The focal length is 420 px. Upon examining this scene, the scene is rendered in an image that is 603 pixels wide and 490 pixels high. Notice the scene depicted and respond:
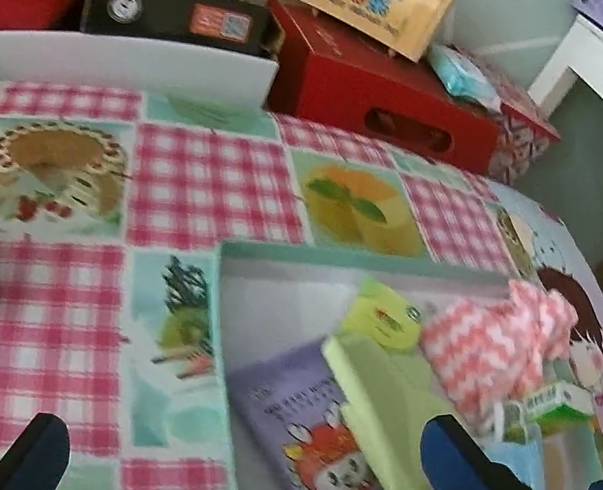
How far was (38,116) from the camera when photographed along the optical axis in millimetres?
270

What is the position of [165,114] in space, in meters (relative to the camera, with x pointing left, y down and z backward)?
(0.108, -0.110, -0.323)

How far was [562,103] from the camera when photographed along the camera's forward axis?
857 mm

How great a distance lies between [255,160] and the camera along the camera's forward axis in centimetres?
33.0

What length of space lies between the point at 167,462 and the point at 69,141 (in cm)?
23.1

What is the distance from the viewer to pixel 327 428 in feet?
0.620

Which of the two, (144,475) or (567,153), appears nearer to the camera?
(144,475)

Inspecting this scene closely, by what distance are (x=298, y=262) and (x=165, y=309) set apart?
8.4 centimetres

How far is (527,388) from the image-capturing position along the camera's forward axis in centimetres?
27.0

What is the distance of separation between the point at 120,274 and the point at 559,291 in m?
0.443

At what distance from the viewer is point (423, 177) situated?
16.79 inches

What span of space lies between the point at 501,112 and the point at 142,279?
62.1cm

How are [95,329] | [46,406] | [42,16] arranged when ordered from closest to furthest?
[46,406], [95,329], [42,16]

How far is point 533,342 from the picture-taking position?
0.900 feet

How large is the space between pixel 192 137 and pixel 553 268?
1.366ft

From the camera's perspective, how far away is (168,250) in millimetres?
243

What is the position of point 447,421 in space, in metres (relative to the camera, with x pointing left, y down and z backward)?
(-0.041, 0.045, -0.101)

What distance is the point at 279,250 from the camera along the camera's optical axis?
24.2 centimetres

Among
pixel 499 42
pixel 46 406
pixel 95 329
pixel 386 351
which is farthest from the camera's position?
pixel 499 42

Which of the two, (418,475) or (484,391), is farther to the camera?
(484,391)

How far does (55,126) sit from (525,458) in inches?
15.36

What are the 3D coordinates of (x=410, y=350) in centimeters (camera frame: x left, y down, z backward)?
(-6.5, 6.0, -23.7)

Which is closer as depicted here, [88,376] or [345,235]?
[88,376]
